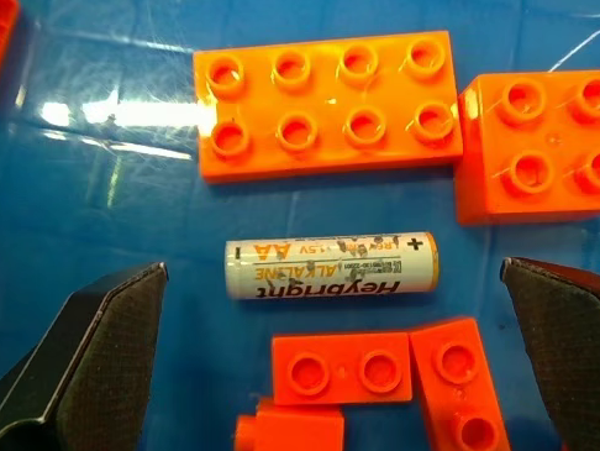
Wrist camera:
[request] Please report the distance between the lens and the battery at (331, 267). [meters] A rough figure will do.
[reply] Roughly 0.11 m
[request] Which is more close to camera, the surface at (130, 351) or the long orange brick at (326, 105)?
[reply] The surface at (130, 351)
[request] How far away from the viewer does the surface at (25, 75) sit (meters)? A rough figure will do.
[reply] Roughly 0.12 m
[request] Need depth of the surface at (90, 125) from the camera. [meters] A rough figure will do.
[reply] Roughly 0.12 m
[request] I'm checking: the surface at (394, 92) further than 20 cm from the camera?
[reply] No
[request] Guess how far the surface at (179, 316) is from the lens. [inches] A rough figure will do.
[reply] Roughly 5 in
